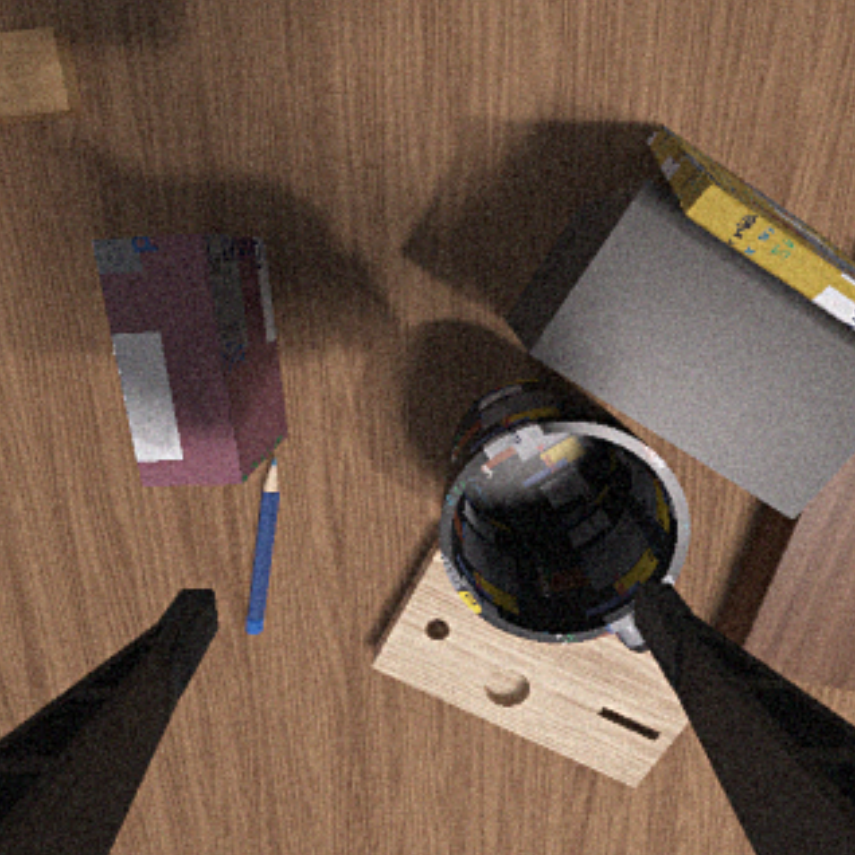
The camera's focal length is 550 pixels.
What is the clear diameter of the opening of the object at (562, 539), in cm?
6.5cm
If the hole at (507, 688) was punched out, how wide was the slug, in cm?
2.0cm
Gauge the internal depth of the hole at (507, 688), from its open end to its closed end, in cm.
0.7cm
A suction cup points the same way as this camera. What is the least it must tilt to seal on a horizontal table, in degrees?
18°
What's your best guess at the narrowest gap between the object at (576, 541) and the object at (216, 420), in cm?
6.5cm
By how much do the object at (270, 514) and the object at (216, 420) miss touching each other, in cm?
0.9cm
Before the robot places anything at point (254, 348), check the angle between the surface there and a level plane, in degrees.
90°
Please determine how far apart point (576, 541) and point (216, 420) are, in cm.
13.9cm
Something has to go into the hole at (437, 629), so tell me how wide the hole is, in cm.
1.1cm
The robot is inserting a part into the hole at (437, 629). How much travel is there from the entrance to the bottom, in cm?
1.0cm
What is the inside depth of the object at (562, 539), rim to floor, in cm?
6.2cm
